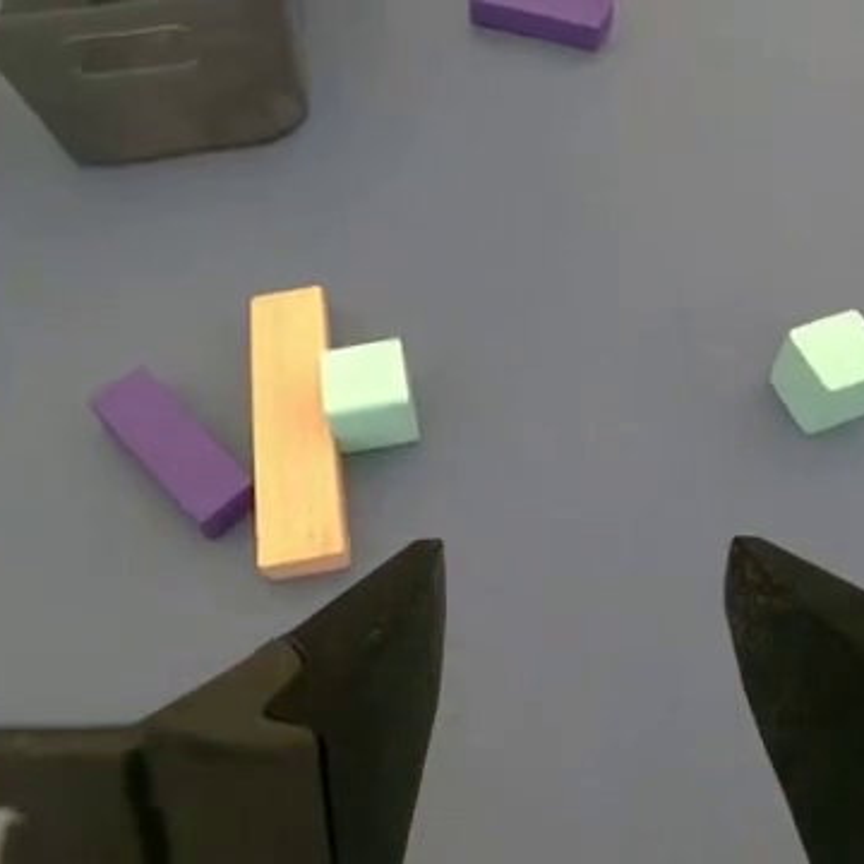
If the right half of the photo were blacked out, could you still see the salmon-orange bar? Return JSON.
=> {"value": "yes"}
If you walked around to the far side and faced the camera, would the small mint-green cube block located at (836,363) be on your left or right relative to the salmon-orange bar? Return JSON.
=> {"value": "left"}
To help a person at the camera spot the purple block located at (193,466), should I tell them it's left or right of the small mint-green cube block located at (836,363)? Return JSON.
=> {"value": "left"}
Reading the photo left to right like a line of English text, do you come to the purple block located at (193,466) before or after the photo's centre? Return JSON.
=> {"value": "before"}
